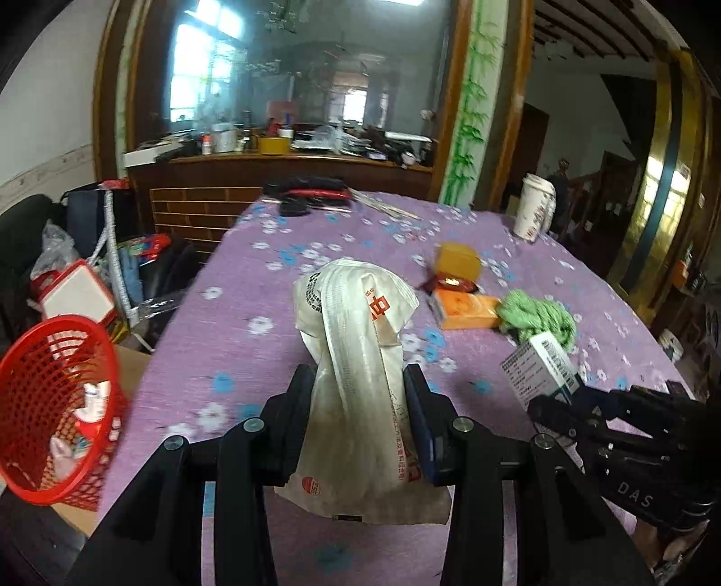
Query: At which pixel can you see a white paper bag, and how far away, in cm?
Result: (356, 361), 10 centimetres
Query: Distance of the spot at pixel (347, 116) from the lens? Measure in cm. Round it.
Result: 86 centimetres.
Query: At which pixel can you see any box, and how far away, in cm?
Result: (541, 370), 14 centimetres
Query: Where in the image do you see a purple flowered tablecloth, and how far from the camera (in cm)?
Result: (253, 289), 33 centimetres
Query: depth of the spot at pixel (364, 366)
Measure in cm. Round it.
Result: 10 centimetres.
